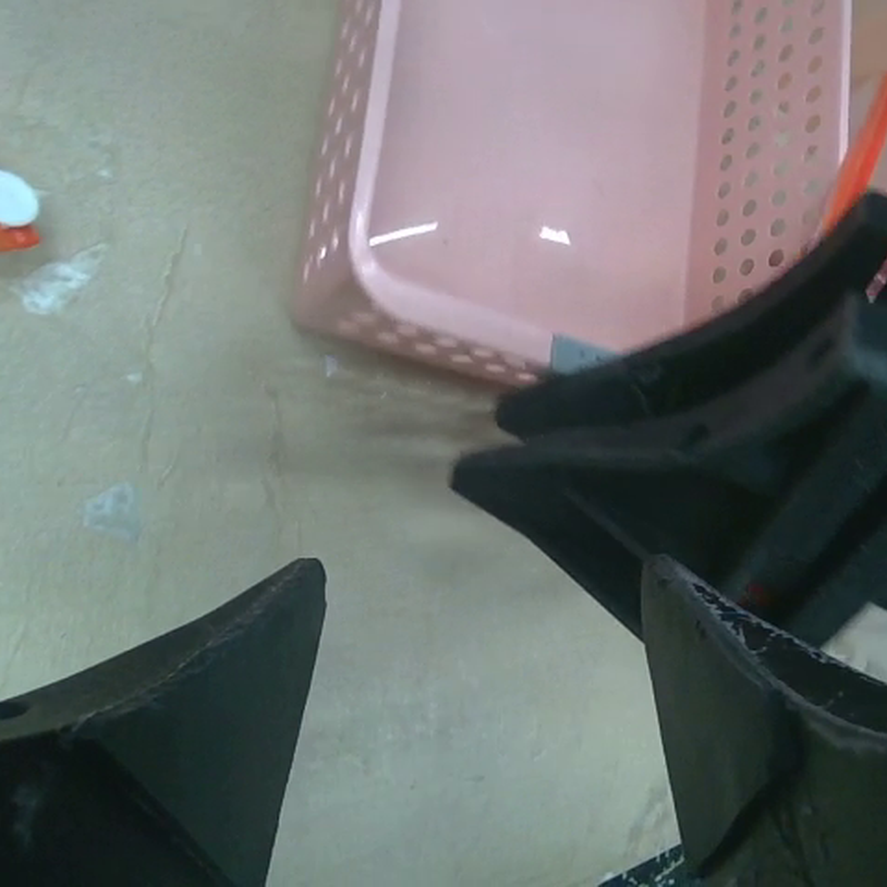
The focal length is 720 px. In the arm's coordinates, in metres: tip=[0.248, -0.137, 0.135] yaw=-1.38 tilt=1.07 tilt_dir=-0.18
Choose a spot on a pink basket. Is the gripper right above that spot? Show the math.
Pink basket: pixel (546, 170)
Spot straight below the gripper: (298, 559)
Error right in the image ≈ 0.101 m
Error up in the image ≈ 0.172 m
Image right, in the arm's axes = (cos(yaw), sin(yaw)) = (cos(-1.38), sin(-1.38)) = (0.190, -0.982)
Image up, in the arm's axes = (-sin(yaw), cos(yaw)) = (0.982, 0.190)
Move = error right · image right + error up · image up = 0.101 · (0.190, -0.982) + 0.172 · (0.982, 0.190) = (0.188, -0.067) m
Goal = tip + move = (0.248, -0.137) + (0.188, -0.067) = (0.436, -0.204) m
Distance to move = √(0.188² + (-0.067)²) = 0.200 m
Lined up (within 0.02 m)? 0.200 ≥ 0.02, so no
